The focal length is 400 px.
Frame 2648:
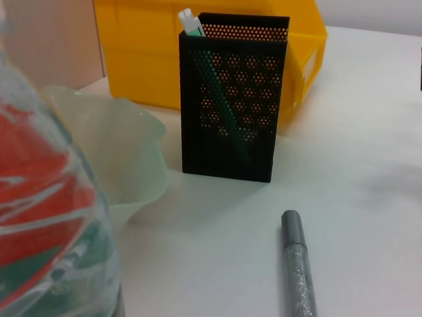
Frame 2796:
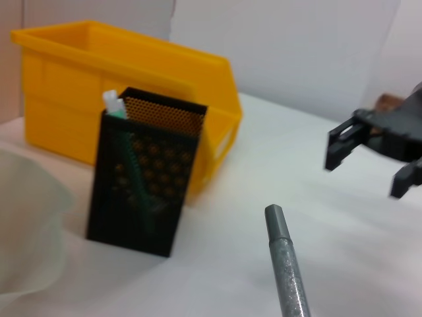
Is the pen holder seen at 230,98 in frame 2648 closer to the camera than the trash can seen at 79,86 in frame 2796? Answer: Yes
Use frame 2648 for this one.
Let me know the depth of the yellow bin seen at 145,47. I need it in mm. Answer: ~396 millimetres
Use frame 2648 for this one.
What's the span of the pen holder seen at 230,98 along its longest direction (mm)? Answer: ~129 millimetres
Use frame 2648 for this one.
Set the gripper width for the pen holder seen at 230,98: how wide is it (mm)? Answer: ~70 millimetres
